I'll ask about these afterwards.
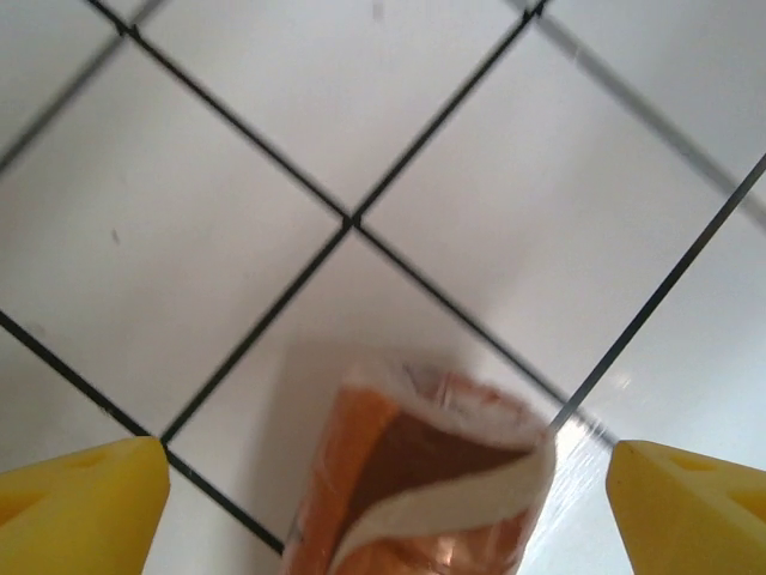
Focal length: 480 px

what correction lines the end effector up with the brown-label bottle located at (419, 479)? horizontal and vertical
Right by 0.7 cm, down by 0.7 cm.

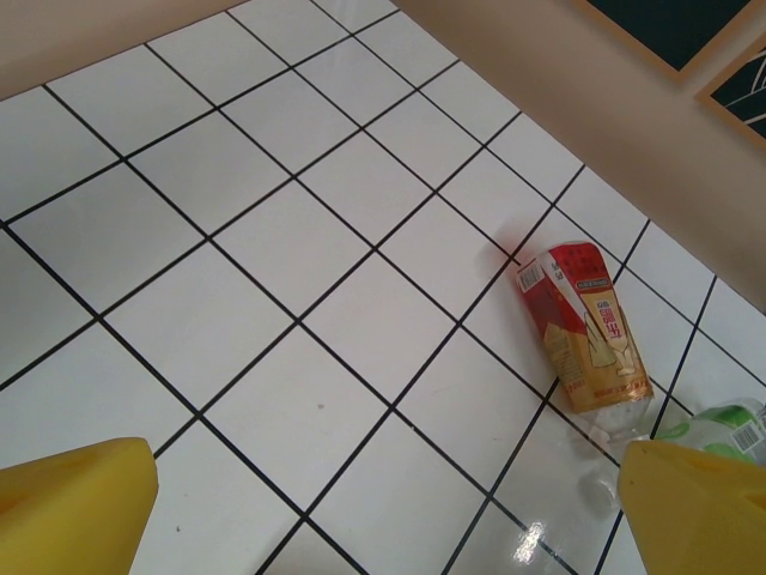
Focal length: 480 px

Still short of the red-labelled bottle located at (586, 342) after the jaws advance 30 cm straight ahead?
No.

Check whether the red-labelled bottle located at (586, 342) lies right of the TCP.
Yes.

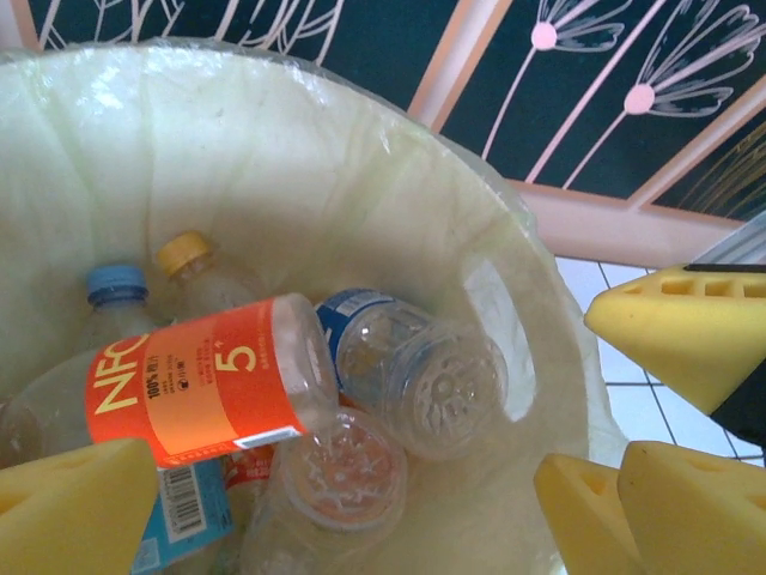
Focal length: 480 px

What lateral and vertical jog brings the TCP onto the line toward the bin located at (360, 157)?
Left by 1.4 cm, up by 2.1 cm.

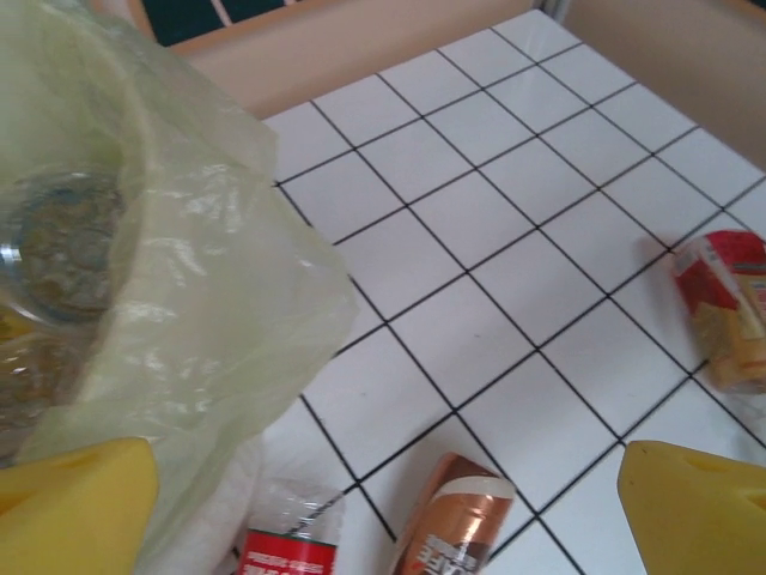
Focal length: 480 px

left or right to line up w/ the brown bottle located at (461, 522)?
Right.

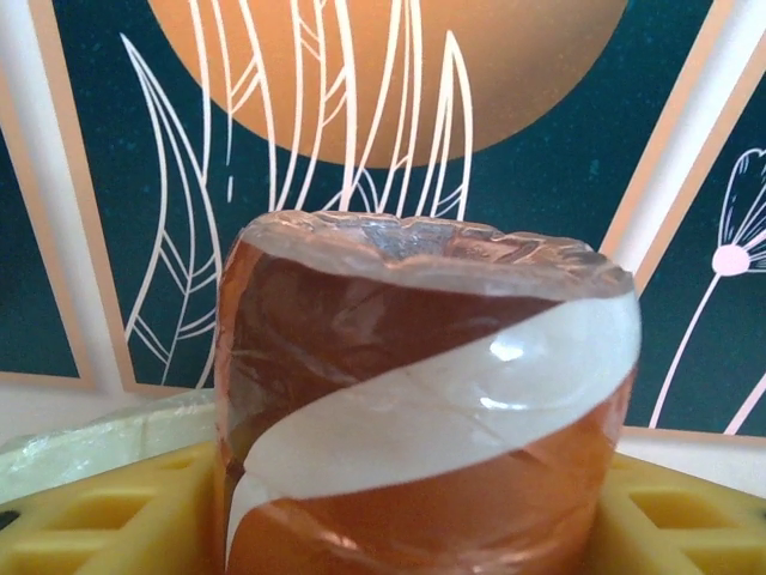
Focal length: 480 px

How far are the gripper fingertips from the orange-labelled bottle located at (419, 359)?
Around 4.9 cm.

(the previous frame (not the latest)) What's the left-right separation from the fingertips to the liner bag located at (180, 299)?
Left by 5.1 cm.

